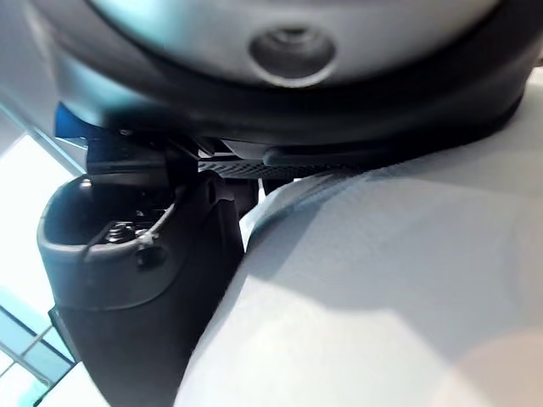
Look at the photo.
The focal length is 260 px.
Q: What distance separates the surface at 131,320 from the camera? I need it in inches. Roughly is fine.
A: Approx. 2 in.
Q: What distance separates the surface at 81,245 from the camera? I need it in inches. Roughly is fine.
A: Approx. 2 in.
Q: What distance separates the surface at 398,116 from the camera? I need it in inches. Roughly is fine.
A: Approx. 2 in.
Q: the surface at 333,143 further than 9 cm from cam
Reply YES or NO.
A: NO.
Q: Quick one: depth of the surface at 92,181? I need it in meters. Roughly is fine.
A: Approx. 0.06 m.
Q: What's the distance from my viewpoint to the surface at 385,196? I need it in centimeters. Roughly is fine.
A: Approx. 6 cm.
